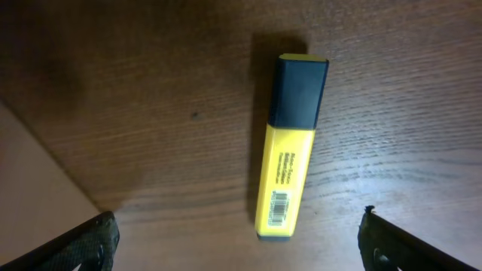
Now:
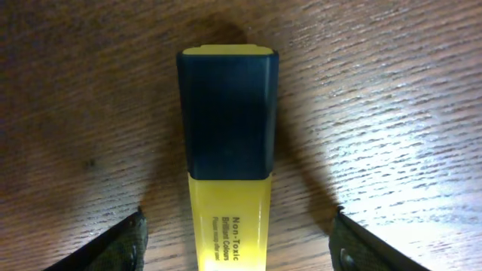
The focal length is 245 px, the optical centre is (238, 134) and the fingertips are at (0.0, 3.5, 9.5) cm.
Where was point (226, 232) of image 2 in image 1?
[285, 164]
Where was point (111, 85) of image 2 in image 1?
[225, 67]
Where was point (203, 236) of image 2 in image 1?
[270, 166]
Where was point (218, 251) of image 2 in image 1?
[278, 177]
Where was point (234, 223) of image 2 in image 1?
[292, 158]
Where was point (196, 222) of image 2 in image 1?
[267, 156]
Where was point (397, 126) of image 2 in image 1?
[384, 113]
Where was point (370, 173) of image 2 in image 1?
[365, 141]
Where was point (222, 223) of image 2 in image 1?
[284, 158]
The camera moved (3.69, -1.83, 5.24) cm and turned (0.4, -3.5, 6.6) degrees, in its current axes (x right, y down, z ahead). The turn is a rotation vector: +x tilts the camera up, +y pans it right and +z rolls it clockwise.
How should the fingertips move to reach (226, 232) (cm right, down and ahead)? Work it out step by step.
Match in image 1: (285, 164)
Lens distortion: small
Corrected for the turn = (285, 164) rotated by (-0.4, 3.5, -6.6) degrees = (304, 160)
Disparity in x = 304 − 226 = 78 px
Pixels from centre = 304 − 238 = 66 px
Depth = (focal length × move right − pixels from centre × move ahead) ÷ disparity = (245 × 3.69 − 66 × 5.24) ÷ 78 = (904.05 − 345.84) ÷ 78 = 558.21 ÷ 78 = 7.2 cm
Right of the camera = (x − centre x) × depth ÷ focal length = (226 − 238) × 7.2 ÷ 245 = -0.4 cm
Down from the camera = (y − centre y) × depth ÷ focal length = (232 − 134) × 7.2 ÷ 245 = 2.9 cm
From the fingertips = (right, down, depth) − fingertips = (-0.4, 2.9, 7.2) − (0.0, 3.5, 9.5) = (-0.4, -0.6, -2.3) cm
Would the fingertips close on that exact spot? maybe
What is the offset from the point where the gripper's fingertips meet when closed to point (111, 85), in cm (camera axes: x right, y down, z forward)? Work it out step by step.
Match in image 1: (225, 67)
Lens distortion: small
Corrected for the turn = (225, 67) rotated by (-0.4, 3.5, -6.6) degrees = (232, 70)
Disparity in x = 232 − 111 = 121 px
Pixels from centre = 232 − 238 = -6 px
Depth = (focal length × move right − pixels from centre × move ahead) ÷ disparity = (245 × 3.69 − (-6) × 5.24) ÷ 121 = (904.05 − (-31.44)) ÷ 121 = 935.49 ÷ 121 = 7.7 cm
Right of the camera = (x − centre x) × depth ÷ focal length = (111 − 238) × 7.7 ÷ 245 = -4.0 cm
Down from the camera = (y − centre y) × depth ÷ focal length = (85 − 134) × 7.7 ÷ 245 = -1.5 cm
From the fingertips = (right, down, depth) − fingertips = (-4.0, -1.5, 7.7) − (0.0, 3.5, 9.5) = (-4.0, -5.0, -1.8) cm
Would the fingertips close on that exact spot? no
